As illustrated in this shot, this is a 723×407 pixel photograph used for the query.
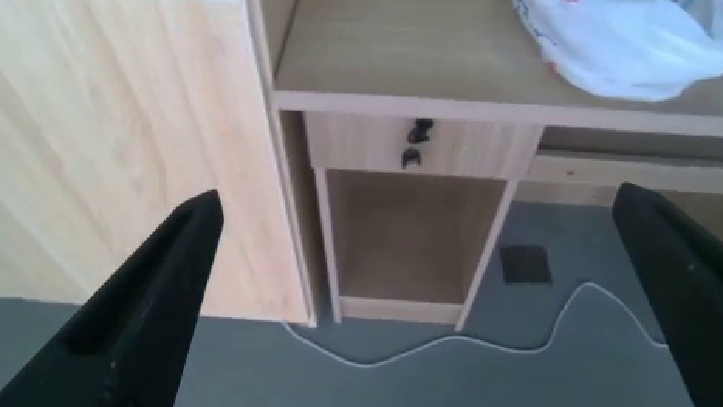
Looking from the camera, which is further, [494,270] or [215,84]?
[494,270]

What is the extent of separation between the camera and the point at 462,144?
25.57 inches

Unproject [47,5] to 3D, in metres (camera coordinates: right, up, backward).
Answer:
(-0.317, 0.200, -0.531)

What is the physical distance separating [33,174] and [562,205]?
45.74 inches

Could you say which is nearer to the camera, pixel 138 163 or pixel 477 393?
pixel 138 163

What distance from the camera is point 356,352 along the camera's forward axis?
110.3 centimetres

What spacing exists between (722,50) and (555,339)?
29.62 inches

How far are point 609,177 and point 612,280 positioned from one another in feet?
2.100

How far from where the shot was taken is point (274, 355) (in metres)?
1.095

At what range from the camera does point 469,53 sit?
63.3 centimetres

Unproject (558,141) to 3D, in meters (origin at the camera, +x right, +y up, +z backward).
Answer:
(0.258, 0.079, -0.669)

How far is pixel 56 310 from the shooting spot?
3.735ft

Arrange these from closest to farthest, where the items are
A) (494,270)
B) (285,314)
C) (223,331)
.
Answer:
1. (285,314)
2. (223,331)
3. (494,270)

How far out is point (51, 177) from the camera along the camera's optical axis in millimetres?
743

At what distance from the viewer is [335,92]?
23.26 inches

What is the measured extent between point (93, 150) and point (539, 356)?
948mm

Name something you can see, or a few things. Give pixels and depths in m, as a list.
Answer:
- bag [616, 23]: 0.544 m

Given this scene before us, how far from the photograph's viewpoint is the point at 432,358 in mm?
1099
